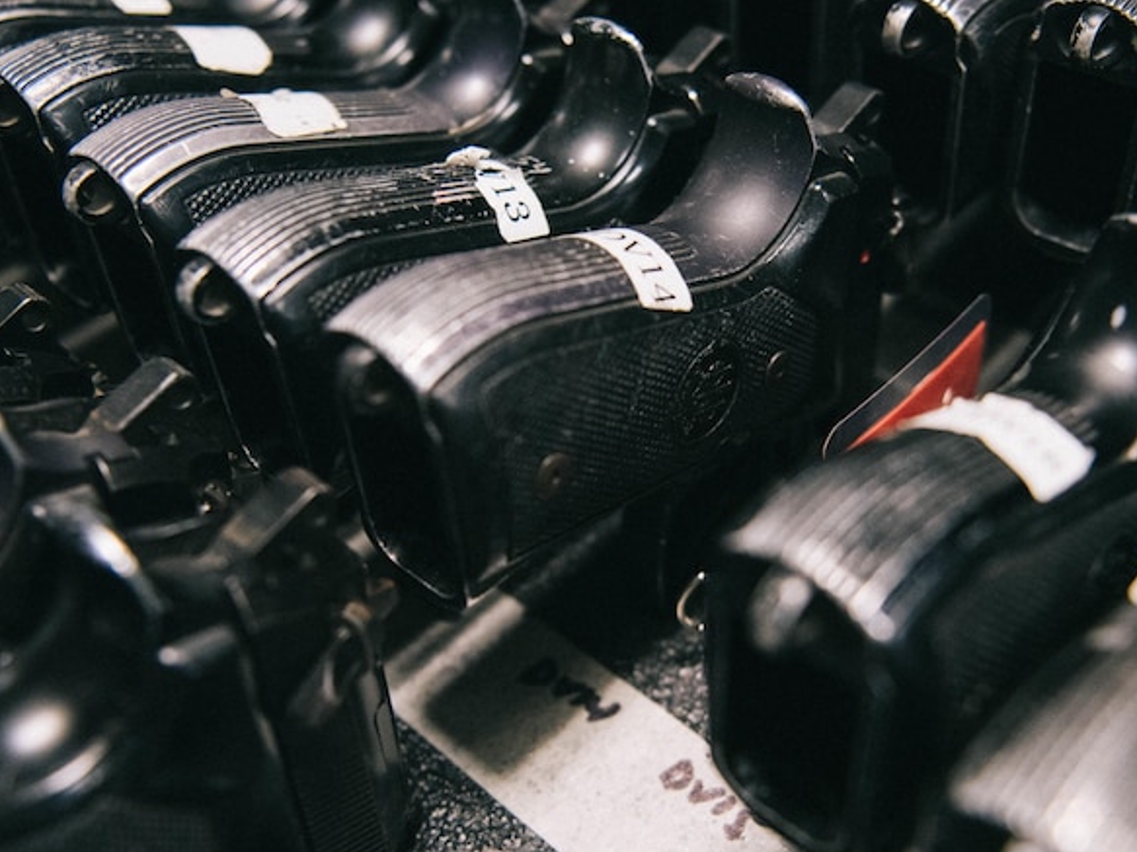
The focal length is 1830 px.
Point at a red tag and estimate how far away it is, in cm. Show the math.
Location: (921, 381)
Endpoints: (825, 455), (991, 309)
Span in the image = √((991 − 825)² + (455 − 309)²) = 221 px
True span ≈ 4.1 cm
Distance = focal length × true span / span in the image = 1830 × 4.1 / 221 = 34.0 cm
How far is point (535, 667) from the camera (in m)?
0.396
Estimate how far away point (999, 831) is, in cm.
24.5
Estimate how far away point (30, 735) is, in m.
0.275
